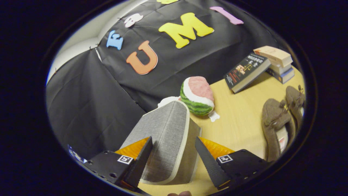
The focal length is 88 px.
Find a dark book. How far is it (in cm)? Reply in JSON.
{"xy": [246, 72], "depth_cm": 28.8}
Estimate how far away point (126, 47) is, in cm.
64.6
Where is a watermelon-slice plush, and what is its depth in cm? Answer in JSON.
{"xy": [197, 95], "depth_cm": 33.5}
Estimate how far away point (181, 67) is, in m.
0.658
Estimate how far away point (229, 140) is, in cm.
19.2
